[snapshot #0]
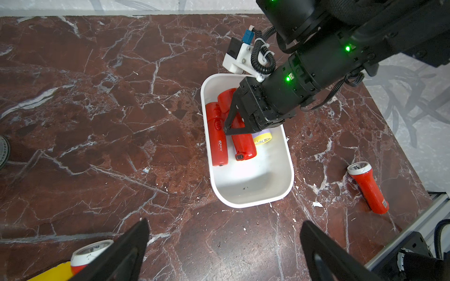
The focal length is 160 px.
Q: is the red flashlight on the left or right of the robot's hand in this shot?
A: right
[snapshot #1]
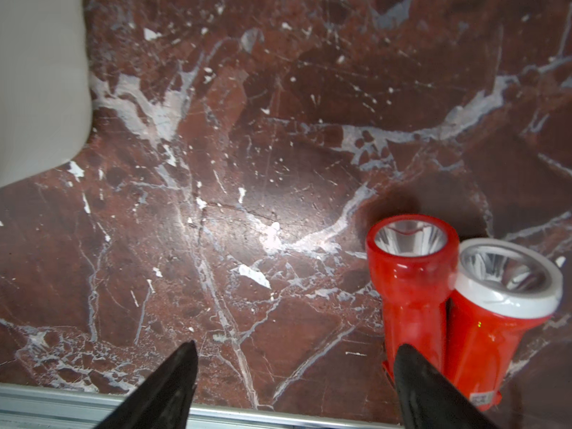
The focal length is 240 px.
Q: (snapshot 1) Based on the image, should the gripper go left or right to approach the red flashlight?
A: right
